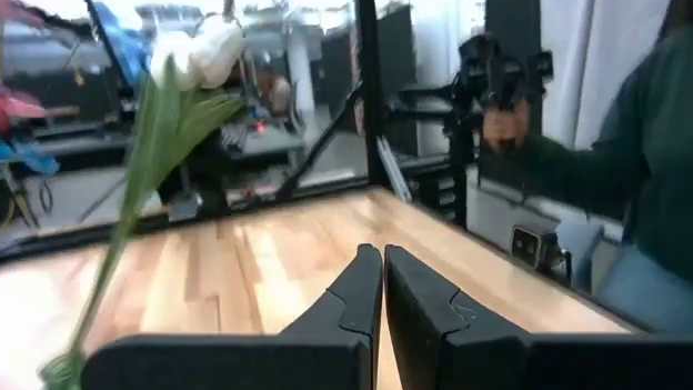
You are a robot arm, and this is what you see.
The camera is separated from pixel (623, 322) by 34 centimetres.
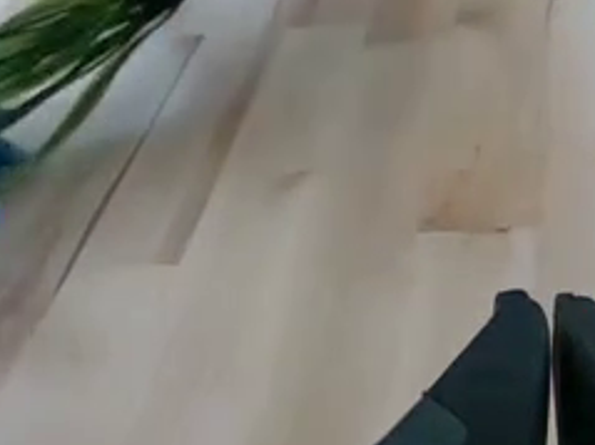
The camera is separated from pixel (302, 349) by 27 centimetres.
